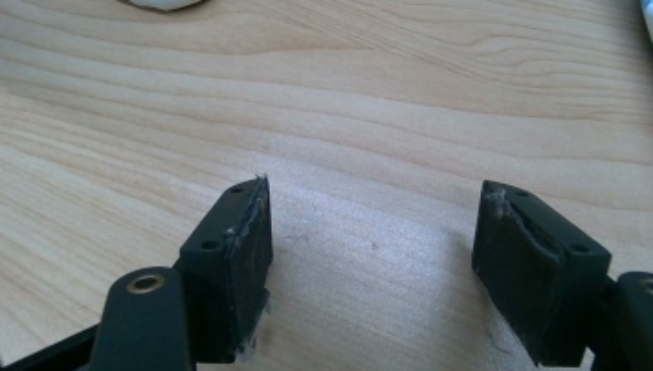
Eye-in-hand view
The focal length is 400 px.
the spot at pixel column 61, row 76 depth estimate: 5.7 inches
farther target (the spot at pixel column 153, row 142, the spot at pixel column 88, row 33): the spot at pixel column 88, row 33
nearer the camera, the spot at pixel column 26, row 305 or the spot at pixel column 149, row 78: the spot at pixel column 26, row 305
